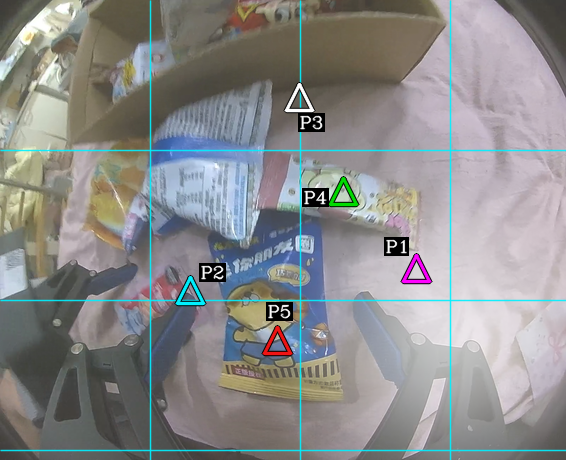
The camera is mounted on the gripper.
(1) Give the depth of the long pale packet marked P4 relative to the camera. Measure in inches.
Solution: 4.3 in
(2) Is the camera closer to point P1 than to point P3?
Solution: Yes
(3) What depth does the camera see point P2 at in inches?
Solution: 6.1 in
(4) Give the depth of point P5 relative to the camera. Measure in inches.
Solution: 4.6 in
